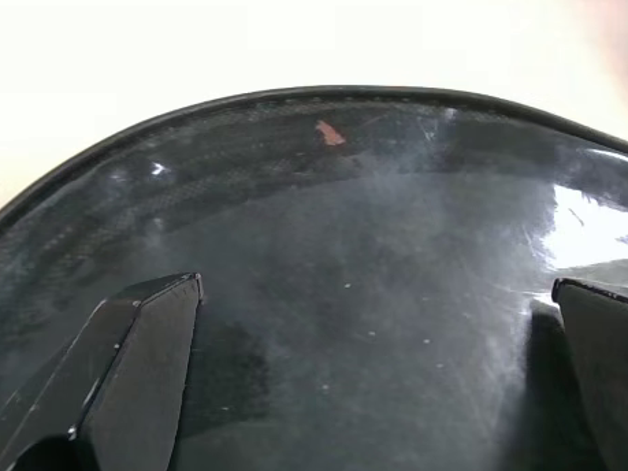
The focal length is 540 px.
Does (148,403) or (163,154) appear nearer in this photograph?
(148,403)

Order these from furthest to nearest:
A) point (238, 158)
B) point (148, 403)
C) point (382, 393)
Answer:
point (238, 158)
point (382, 393)
point (148, 403)

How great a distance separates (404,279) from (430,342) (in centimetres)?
1.4

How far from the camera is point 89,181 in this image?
114mm

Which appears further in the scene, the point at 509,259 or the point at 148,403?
the point at 509,259

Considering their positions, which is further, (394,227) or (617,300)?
(394,227)

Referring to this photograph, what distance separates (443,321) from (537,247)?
0.029 meters

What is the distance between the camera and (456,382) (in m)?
0.101

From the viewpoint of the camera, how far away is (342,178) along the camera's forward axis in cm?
12.4

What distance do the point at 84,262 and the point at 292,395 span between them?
1.90 inches

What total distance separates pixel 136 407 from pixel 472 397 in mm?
61

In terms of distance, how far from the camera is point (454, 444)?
0.095 m

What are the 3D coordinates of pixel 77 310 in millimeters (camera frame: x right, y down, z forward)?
(-44, 14, 102)

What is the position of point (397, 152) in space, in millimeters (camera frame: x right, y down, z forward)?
(20, -20, 129)

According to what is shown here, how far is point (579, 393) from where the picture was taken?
0.331 ft

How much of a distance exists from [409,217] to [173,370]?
6.1cm

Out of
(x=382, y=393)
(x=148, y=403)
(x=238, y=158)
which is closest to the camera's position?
(x=148, y=403)

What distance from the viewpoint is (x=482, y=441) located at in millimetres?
96

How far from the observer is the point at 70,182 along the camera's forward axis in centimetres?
11.3

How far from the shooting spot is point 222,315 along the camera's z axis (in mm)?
105

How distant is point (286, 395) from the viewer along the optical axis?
98mm

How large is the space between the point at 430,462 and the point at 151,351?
0.052m

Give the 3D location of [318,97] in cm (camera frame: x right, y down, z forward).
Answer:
(0.1, -3.3, 13.2)
